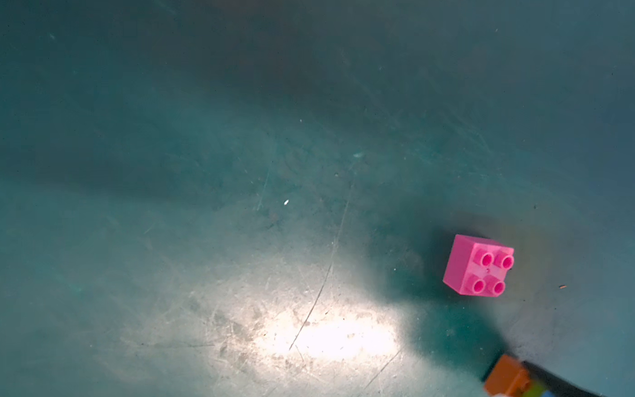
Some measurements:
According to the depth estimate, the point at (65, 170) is 143 mm from the camera.
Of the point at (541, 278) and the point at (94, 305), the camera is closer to the point at (94, 305).
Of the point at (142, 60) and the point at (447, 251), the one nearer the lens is the point at (142, 60).
